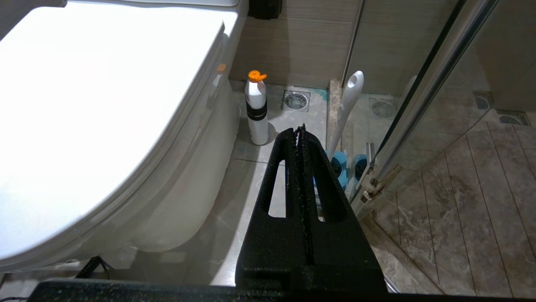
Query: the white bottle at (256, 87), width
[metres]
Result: 0.055
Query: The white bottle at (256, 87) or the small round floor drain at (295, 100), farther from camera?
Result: small round floor drain
